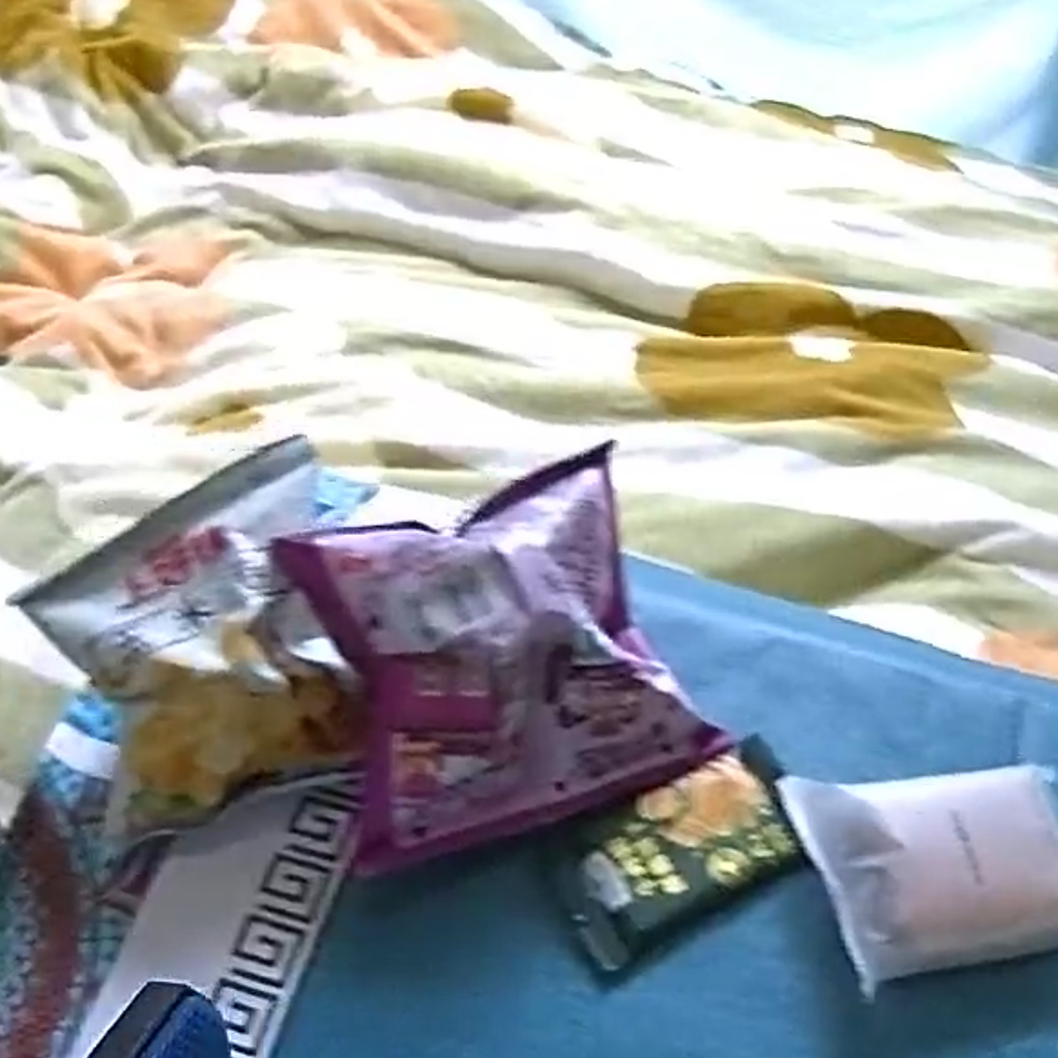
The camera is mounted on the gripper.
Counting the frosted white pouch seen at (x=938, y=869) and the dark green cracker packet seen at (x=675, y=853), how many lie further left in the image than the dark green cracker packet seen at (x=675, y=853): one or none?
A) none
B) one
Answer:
A)
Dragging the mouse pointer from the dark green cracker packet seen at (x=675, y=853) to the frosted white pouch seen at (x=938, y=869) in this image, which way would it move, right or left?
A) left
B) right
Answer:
B)
